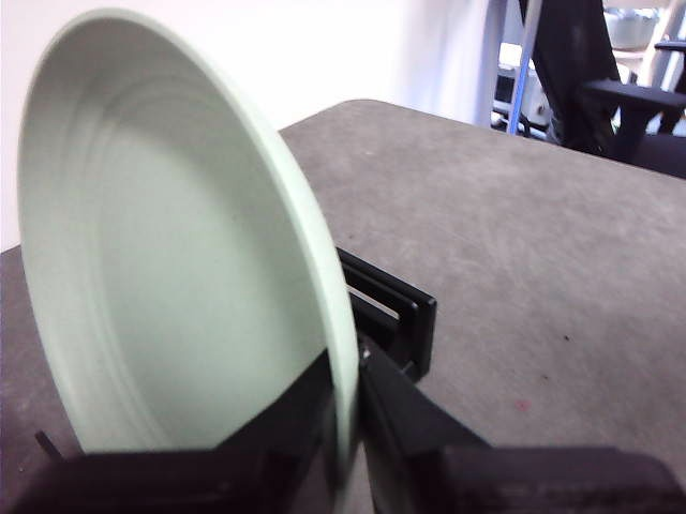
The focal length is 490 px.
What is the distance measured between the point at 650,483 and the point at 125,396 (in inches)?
8.03

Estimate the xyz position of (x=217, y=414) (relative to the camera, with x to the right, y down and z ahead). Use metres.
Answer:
(-0.049, 0.057, 0.178)

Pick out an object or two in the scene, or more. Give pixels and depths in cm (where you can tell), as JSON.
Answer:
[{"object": "green plate", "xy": [183, 246], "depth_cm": 17.3}, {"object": "rack", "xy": [394, 313]}]

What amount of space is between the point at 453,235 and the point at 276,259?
0.43 m

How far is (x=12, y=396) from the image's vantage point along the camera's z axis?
0.39 m

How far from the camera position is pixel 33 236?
7.96 inches

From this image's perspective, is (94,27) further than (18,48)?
No

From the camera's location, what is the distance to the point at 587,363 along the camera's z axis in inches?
15.88

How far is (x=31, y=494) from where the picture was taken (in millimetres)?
52

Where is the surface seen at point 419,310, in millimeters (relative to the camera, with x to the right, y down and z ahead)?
(50, 38, 354)

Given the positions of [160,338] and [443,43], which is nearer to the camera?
[160,338]

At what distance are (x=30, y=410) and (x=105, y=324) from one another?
0.24 meters

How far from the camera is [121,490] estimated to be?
0.171 ft

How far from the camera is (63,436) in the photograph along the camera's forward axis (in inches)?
14.11

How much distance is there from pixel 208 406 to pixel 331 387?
0.10m

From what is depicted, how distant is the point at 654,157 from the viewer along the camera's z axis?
118.7cm

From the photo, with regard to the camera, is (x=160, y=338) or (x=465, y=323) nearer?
(x=160, y=338)

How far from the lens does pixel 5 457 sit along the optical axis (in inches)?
13.58
